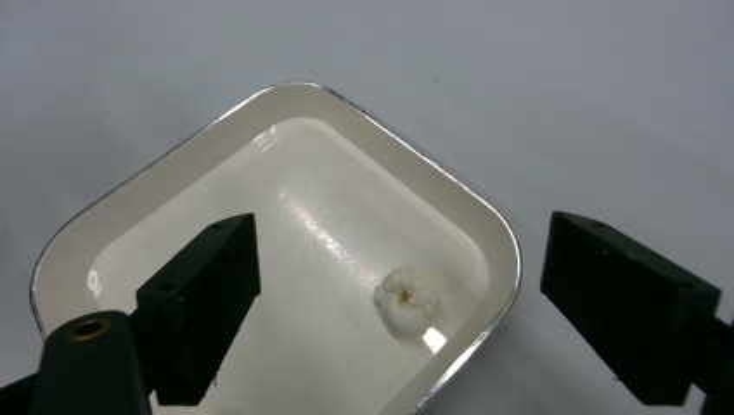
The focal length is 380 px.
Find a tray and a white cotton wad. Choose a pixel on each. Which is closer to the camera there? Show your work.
Tray: pixel (362, 211), depth ≈ 16.3 cm
White cotton wad: pixel (405, 300), depth ≈ 13.0 cm
Comparison: 13.0 < 16.3
Closer to the camera: white cotton wad
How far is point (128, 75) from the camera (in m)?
0.241
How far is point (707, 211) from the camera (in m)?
0.146
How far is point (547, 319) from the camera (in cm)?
13.3
